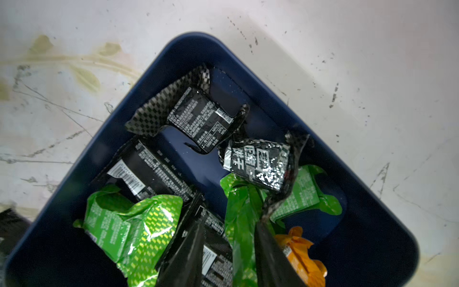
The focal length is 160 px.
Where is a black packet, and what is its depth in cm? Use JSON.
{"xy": [217, 252], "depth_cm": 12.2}
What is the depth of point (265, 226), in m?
0.090
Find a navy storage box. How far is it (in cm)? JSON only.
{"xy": [365, 247], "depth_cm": 12.0}
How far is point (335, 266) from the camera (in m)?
0.130
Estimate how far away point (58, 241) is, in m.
0.121
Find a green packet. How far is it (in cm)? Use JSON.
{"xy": [131, 229], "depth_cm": 11.9}
